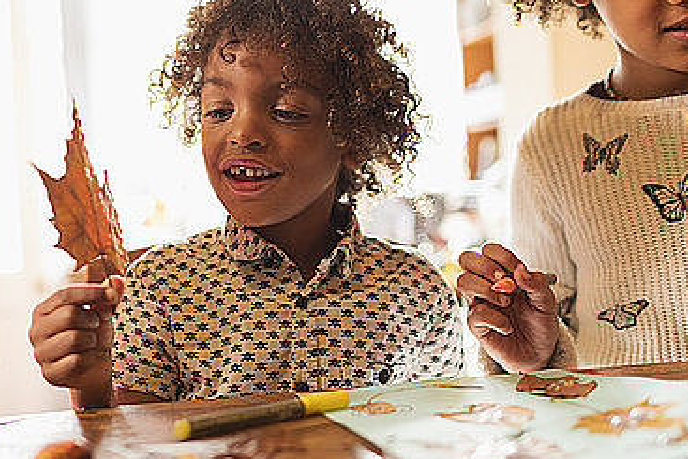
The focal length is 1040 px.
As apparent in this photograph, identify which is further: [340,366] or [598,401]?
[340,366]

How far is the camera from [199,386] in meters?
1.13

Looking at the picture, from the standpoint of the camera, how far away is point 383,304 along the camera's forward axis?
1.19 m

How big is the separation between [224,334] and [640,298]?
475 millimetres

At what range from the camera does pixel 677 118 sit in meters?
1.25

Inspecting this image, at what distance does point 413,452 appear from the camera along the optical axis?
0.64 metres

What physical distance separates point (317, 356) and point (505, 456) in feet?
1.75

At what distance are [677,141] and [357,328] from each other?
44 centimetres

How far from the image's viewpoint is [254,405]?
77 centimetres

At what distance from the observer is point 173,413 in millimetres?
778

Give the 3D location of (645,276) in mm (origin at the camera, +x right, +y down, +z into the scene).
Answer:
(342, 53, 1220)

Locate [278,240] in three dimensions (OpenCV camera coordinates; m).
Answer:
(-0.08, 0.01, 1.24)

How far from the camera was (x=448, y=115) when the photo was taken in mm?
5337

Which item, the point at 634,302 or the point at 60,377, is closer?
the point at 60,377

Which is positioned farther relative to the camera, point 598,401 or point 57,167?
point 57,167

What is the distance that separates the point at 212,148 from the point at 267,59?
123mm

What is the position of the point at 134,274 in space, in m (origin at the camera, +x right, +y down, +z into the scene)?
(-0.25, 0.05, 1.22)

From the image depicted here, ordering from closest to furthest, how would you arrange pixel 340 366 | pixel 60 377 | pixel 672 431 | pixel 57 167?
pixel 672 431 < pixel 60 377 < pixel 340 366 < pixel 57 167

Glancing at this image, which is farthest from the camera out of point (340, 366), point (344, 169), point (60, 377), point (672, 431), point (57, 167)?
point (57, 167)

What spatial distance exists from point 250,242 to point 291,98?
0.57 feet

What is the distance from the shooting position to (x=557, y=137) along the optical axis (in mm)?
1297

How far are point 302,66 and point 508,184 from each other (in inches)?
12.2

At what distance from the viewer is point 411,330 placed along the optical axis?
1183 mm
